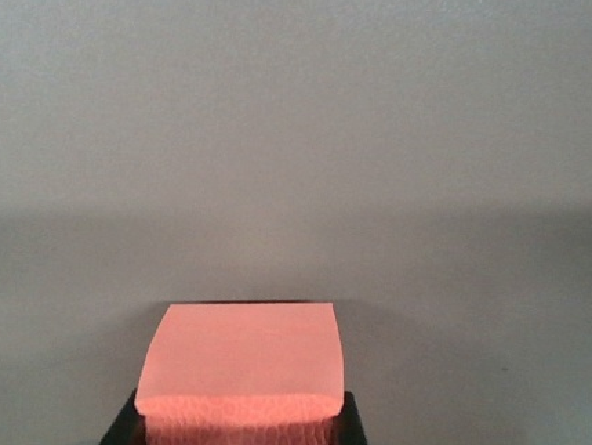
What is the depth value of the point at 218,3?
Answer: Looks like 0.183m.
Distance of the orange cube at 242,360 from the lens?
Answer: 0.153m, roughly.
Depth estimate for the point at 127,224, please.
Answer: Somewhere near 0.199m.
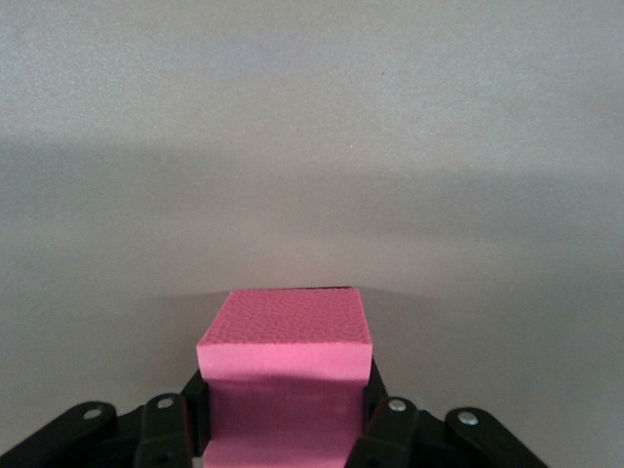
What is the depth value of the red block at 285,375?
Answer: Looks like 0.125m.
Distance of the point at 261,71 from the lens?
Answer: 0.151m, roughly.
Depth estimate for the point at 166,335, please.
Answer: Somewhere near 0.177m.
